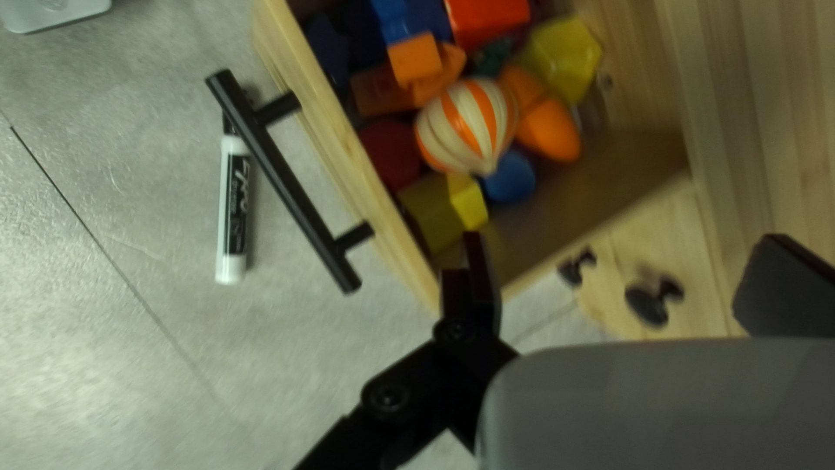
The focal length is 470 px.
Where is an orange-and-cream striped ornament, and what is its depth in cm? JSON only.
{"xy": [468, 119], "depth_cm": 22.7}
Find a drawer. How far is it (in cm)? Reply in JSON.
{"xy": [633, 159], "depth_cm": 26.4}
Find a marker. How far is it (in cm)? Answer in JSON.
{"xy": [233, 208], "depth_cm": 28.7}
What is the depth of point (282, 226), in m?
0.32
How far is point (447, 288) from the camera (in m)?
0.13
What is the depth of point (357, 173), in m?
0.18
